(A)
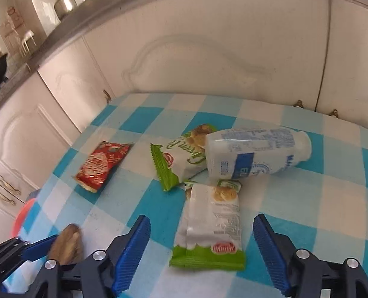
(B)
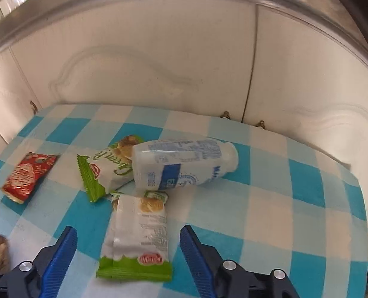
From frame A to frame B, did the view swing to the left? no
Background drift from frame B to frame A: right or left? right
